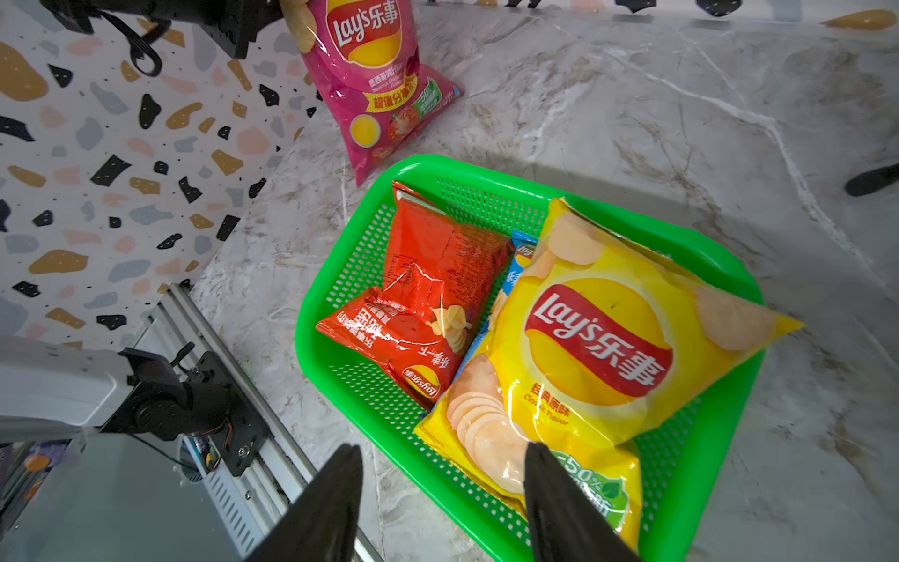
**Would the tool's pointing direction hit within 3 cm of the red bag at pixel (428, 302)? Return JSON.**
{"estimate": false}

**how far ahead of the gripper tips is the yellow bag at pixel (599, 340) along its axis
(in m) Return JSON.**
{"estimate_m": 0.09}

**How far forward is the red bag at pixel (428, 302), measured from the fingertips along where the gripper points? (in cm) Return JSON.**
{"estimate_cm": 22}

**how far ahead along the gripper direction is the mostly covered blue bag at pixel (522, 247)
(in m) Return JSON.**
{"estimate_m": 0.24}

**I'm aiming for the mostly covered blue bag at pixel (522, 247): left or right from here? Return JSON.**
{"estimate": "right"}

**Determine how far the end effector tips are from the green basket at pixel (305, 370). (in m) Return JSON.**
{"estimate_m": 0.28}

